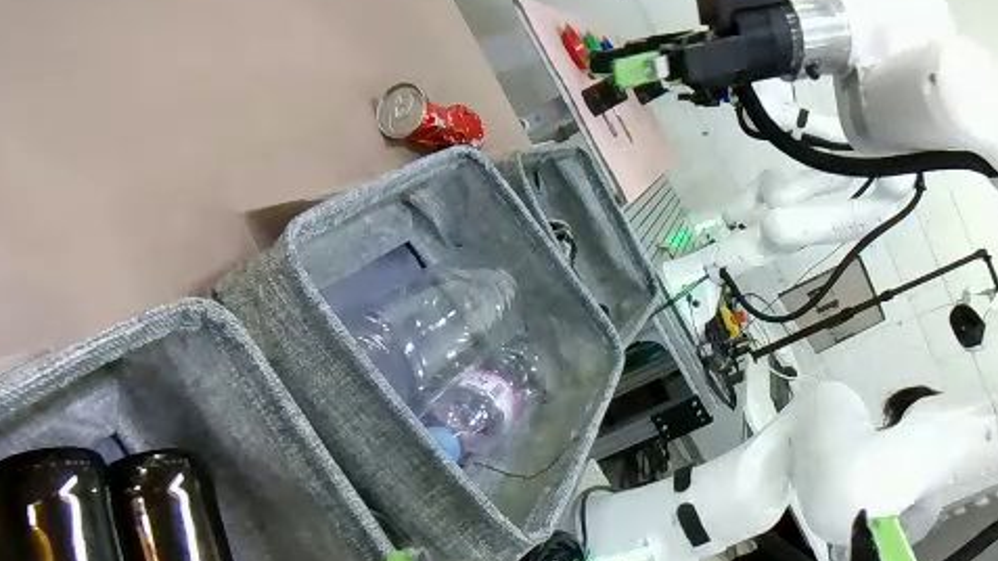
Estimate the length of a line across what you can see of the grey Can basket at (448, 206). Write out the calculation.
Physical size ≈ 22.6 cm
Edge pixels: (333, 198), (561, 514)
Size in pixels = √((561 - 333)² + (514 - 198)²) = 390 px
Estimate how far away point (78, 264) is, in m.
0.315
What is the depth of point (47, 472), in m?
0.223
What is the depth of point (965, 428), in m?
0.774
